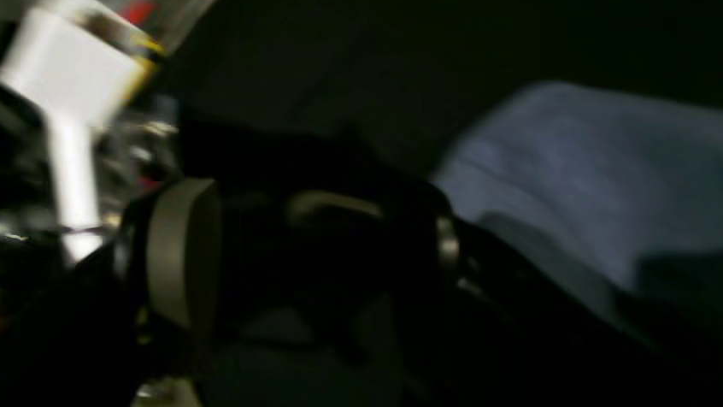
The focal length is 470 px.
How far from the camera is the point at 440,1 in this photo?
315 mm

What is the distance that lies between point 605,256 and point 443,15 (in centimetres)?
17.9

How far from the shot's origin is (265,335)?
26.3 centimetres

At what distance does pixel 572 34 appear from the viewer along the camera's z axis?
26.0 cm

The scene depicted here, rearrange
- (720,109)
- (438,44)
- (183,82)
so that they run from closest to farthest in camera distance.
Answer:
1. (720,109)
2. (438,44)
3. (183,82)

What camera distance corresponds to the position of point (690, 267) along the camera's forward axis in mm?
194

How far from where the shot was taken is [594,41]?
9.96 inches

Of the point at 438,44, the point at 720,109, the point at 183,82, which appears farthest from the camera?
the point at 183,82

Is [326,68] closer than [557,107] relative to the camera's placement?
No

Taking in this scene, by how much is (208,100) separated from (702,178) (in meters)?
0.338

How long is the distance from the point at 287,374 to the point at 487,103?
182 millimetres

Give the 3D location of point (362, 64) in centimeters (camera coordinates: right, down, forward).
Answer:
(-0.1, -9.4, 32.5)

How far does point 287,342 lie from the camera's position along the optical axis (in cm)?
25.5

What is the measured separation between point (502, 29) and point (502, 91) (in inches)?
1.68

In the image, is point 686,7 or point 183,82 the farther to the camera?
point 183,82

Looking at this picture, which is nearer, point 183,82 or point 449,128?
point 449,128

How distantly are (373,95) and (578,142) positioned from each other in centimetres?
12.6

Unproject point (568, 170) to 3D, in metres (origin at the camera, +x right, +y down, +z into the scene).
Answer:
(0.093, -0.015, 0.229)

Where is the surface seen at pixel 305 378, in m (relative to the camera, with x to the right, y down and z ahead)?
(-0.030, 0.092, 0.242)

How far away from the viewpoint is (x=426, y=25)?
0.312m

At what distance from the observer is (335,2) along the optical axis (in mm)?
369

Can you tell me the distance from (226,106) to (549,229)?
268mm

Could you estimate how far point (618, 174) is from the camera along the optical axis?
0.721ft
